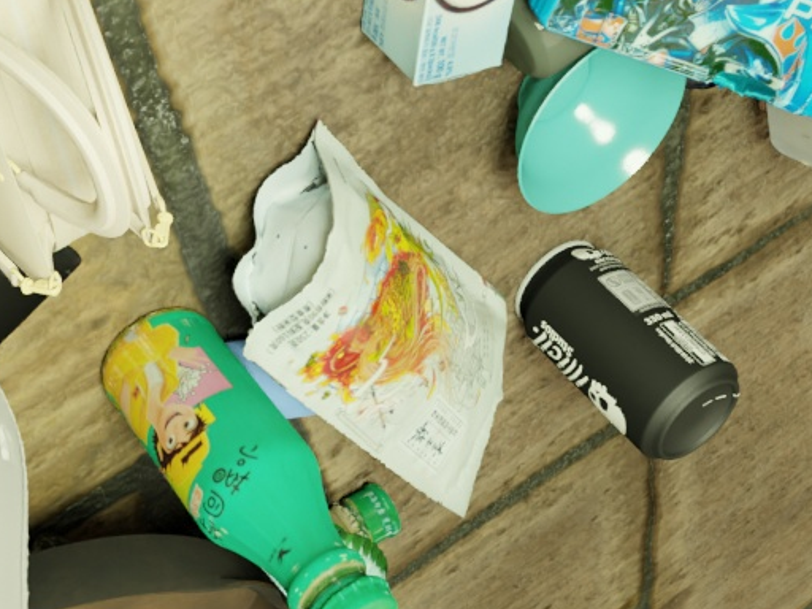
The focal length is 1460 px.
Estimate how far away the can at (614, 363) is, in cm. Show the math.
Opposite edges: (539, 260), (713, 435)
True span: about 16.1 cm
Span in the image = sqrt((713 - 539)^2 + (435 - 260)^2) = 247 px
Distance = focal length * true span / span in the image = 1460 * 16.1 / 247 = 95.2 cm
